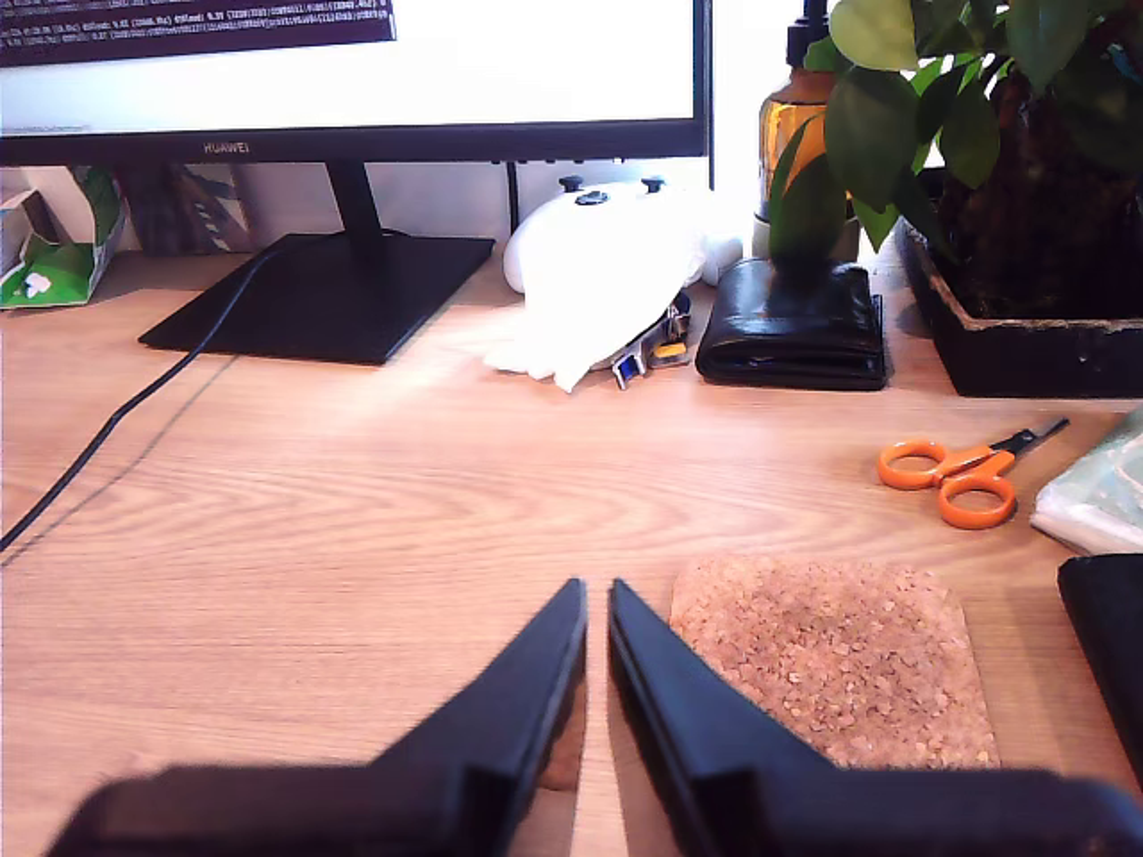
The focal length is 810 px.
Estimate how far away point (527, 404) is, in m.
0.43
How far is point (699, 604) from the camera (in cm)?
29.4
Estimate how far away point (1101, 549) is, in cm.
29.4
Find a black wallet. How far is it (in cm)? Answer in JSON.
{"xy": [792, 325], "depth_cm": 42.3}
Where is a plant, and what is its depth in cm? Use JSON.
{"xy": [970, 84], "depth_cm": 35.8}
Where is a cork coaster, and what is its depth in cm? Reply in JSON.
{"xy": [850, 652], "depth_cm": 27.1}
